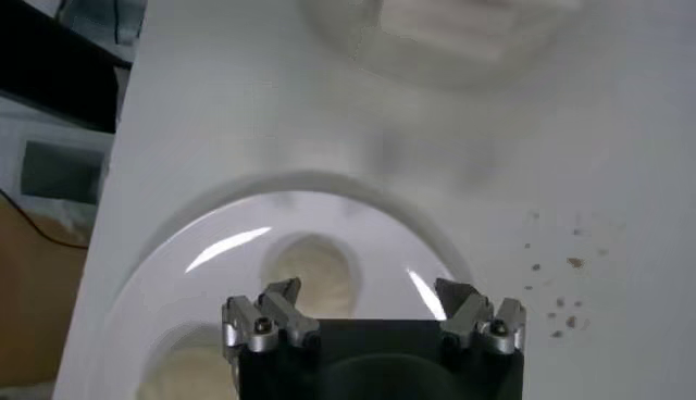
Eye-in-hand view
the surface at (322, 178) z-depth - 0.34 m.
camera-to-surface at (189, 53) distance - 0.34 m.
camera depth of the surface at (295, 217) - 0.31 m.
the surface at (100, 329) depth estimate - 0.30 m.
